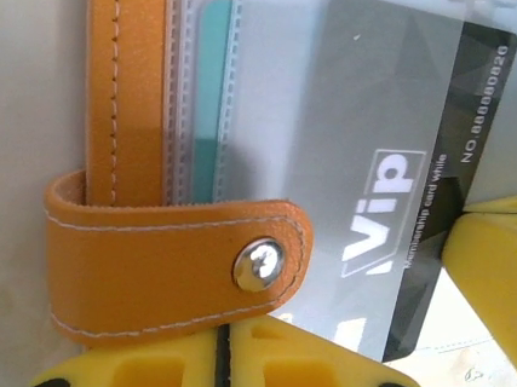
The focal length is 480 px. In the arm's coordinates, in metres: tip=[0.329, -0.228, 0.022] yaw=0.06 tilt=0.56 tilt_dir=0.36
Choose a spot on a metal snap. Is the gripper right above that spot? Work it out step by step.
Metal snap: pixel (258, 265)
Spot straight below the gripper: (201, 308)
Offset right in the picture ≈ -0.002 m
Offset up in the picture ≈ 0.022 m
Picture right, in the arm's axes = (cos(yaw), sin(yaw)) = (cos(0.06), sin(0.06)) = (0.998, 0.060)
Picture up, in the arm's axes = (-sin(yaw), cos(yaw)) = (-0.060, 0.998)
Move = offset right × picture right + offset up × picture up = -0.002 × (0.998, 0.060) + 0.022 × (-0.060, 0.998) = (-0.003, 0.022) m
Goal = tip + move = (0.329, -0.228) + (-0.003, 0.022) = (0.326, -0.206) m
Distance to move = √((-0.003)² + 0.022²) = 0.022 m
Lined up (within 0.02 m)? 0.022 ≥ 0.02, so no
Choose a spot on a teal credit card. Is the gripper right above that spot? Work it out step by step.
Teal credit card: pixel (213, 93)
Spot straight below the gripper: (201, 308)
Offset right in the picture ≈ -0.003 m
Offset up in the picture ≈ 0.047 m
Picture right, in the arm's axes = (cos(yaw), sin(yaw)) = (cos(0.06), sin(0.06)) = (0.998, 0.060)
Picture up, in the arm's axes = (-sin(yaw), cos(yaw)) = (-0.060, 0.998)
Move = offset right × picture right + offset up × picture up = -0.003 × (0.998, 0.060) + 0.047 × (-0.060, 0.998) = (-0.006, 0.047) m
Goal = tip + move = (0.329, -0.228) + (-0.006, 0.047) = (0.323, -0.181) m
Distance to move = √((-0.006)² + 0.047²) = 0.047 m
Lined up (within 0.02 m)? 0.047 ≥ 0.02, so no
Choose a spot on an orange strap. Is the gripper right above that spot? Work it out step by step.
Orange strap: pixel (167, 263)
Spot straight below the gripper: (201, 308)
Offset right in the picture ≈ -0.016 m
Offset up in the picture ≈ 0.026 m
Picture right, in the arm's axes = (cos(yaw), sin(yaw)) = (cos(0.06), sin(0.06)) = (0.998, 0.060)
Picture up, in the arm's axes = (-sin(yaw), cos(yaw)) = (-0.060, 0.998)
Move = offset right × picture right + offset up × picture up = -0.016 × (0.998, 0.060) + 0.026 × (-0.060, 0.998) = (-0.018, 0.025) m
Goal = tip + move = (0.329, -0.228) + (-0.018, 0.025) = (0.311, -0.203) m
Distance to move = √((-0.018)² + 0.025²) = 0.031 m
Lined up (within 0.02 m)? 0.031 ≥ 0.02, so no
